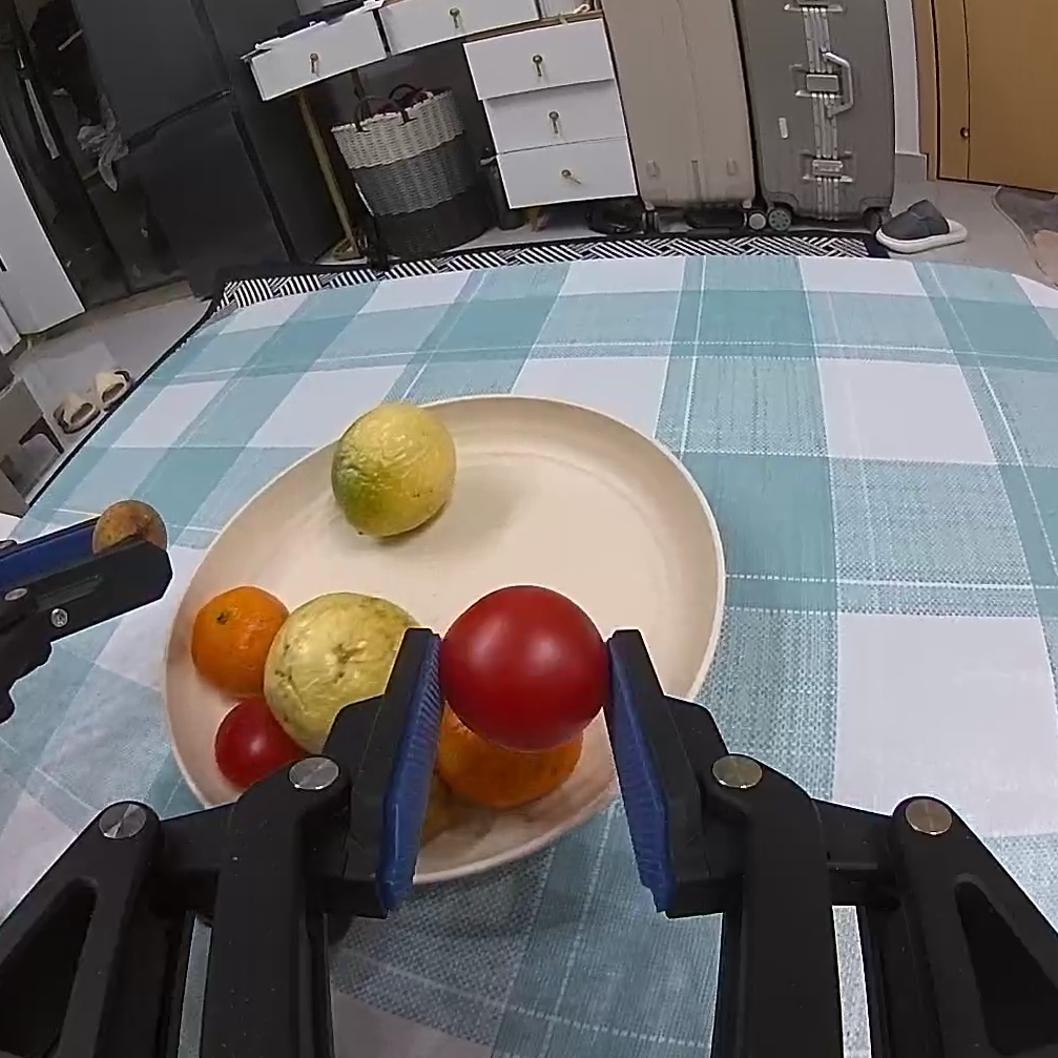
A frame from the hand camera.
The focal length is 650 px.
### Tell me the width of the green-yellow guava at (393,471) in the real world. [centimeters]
About 5.2 cm.

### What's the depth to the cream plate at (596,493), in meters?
About 0.251 m.

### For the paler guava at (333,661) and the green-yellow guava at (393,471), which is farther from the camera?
The green-yellow guava.

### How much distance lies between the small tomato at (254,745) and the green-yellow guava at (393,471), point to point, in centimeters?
About 11.2 cm.

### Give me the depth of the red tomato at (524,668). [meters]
About 0.109 m.

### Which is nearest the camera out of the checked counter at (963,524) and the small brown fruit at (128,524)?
The small brown fruit.

